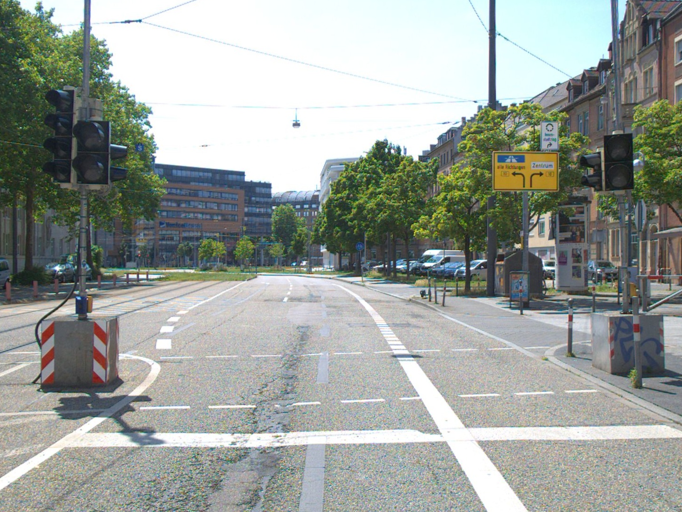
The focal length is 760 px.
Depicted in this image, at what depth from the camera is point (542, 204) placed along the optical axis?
27.0 metres

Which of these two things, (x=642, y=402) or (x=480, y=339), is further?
(x=480, y=339)

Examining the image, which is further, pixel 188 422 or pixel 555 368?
pixel 555 368

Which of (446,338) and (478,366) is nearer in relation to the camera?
(478,366)

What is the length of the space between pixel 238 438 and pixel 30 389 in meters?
3.64

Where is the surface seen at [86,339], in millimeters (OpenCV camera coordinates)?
(-3037, 947, 9178)

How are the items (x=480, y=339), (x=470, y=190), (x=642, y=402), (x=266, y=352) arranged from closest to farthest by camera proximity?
1. (x=642, y=402)
2. (x=266, y=352)
3. (x=480, y=339)
4. (x=470, y=190)

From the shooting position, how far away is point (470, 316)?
2243cm

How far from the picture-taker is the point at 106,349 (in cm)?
918

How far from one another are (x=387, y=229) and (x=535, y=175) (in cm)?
3417

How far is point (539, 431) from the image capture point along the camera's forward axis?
22.8 feet

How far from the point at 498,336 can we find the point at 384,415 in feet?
27.2

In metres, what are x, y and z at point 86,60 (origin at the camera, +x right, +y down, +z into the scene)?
(-3.12, -2.29, 9.47)

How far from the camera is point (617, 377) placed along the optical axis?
9.95 metres

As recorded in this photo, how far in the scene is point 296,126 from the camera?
47723mm

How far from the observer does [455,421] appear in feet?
24.1

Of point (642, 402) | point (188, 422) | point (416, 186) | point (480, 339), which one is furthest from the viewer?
point (416, 186)

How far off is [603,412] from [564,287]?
25552 millimetres

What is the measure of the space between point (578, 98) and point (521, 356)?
2294 inches

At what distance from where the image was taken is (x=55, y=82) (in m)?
37.3

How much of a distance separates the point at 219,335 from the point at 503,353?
6.04 meters

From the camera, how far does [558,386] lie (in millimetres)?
9371

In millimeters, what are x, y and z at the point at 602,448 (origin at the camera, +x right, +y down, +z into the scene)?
(2182, 1526, 6295)
